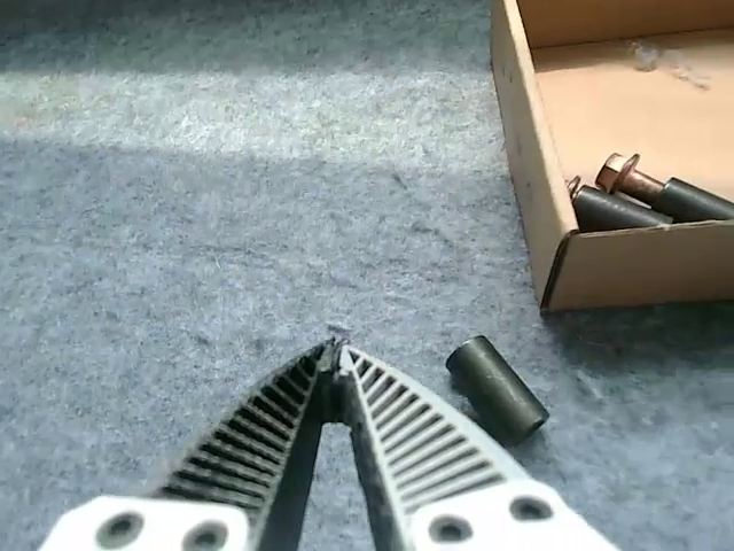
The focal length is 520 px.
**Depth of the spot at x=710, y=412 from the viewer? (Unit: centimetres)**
Approximately 16.9 centimetres

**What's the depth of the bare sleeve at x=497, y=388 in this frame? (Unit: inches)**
Approximately 6.6 inches

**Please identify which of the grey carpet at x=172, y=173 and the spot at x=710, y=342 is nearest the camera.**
The spot at x=710, y=342

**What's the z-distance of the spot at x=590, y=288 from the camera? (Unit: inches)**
Approximately 7.1 inches

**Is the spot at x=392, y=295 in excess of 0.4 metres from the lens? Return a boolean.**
False

